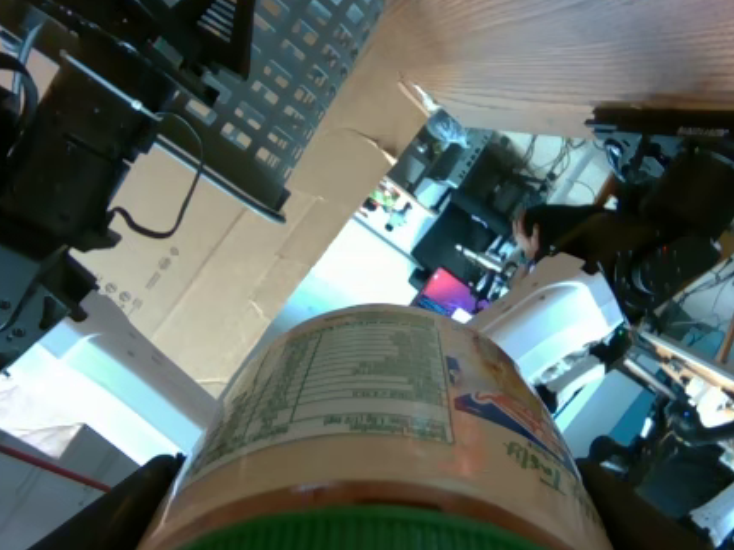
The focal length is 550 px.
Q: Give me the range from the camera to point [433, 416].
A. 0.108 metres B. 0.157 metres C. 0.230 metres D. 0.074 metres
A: D
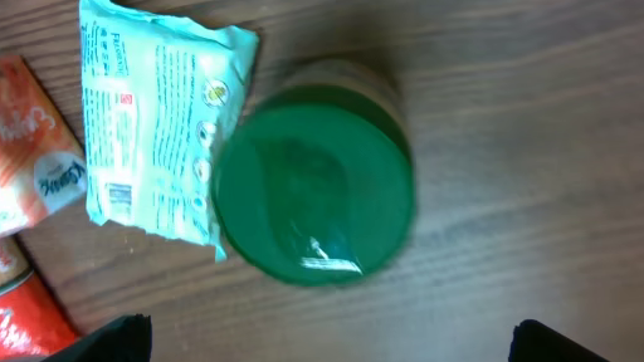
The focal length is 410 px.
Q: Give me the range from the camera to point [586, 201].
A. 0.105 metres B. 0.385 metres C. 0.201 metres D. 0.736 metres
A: C
